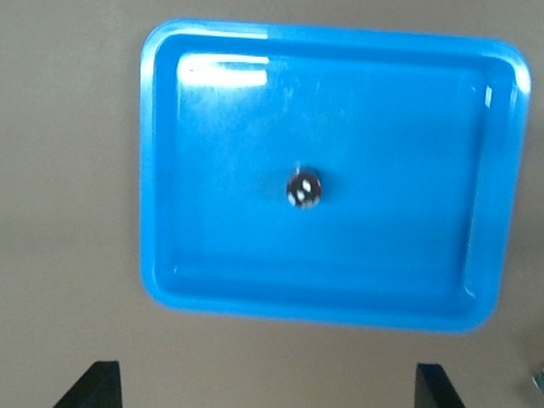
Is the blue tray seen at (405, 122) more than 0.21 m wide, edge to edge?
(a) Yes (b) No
a
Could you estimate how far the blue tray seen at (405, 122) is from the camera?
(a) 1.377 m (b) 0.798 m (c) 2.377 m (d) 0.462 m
d
